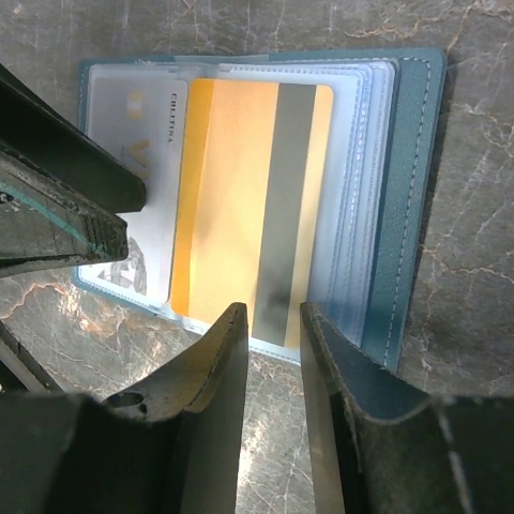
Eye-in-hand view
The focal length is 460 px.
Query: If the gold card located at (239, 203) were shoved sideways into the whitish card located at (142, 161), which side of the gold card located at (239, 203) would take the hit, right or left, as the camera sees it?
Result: left
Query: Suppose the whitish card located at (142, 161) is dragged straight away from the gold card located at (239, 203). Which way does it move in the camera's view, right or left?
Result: left
